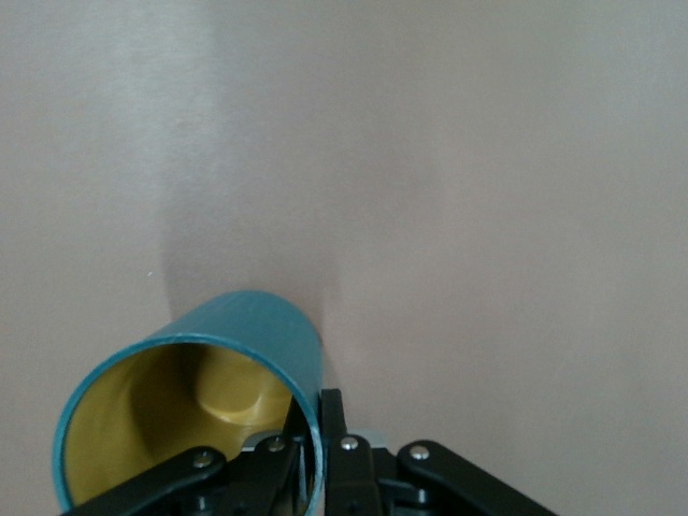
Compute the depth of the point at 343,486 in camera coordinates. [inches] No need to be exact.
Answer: approx. 4 in
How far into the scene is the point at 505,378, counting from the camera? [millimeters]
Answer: approx. 239 mm
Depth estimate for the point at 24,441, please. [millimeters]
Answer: approx. 204 mm
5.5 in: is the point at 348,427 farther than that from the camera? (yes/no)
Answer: yes
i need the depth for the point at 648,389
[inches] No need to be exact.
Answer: approx. 10 in
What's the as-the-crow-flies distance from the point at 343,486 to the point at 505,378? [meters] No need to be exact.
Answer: approx. 0.17 m
